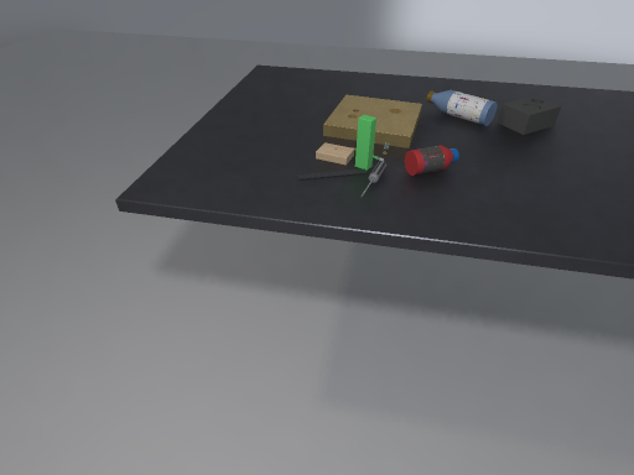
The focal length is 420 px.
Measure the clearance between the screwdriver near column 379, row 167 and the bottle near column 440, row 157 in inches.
About 1.6 in
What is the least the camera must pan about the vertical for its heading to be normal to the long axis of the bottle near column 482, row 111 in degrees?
About 43°
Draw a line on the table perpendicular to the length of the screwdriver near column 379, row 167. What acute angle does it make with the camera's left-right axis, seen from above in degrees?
About 23°
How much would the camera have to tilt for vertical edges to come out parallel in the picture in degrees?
About 38°
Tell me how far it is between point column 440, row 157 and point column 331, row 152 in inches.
About 9.1 in
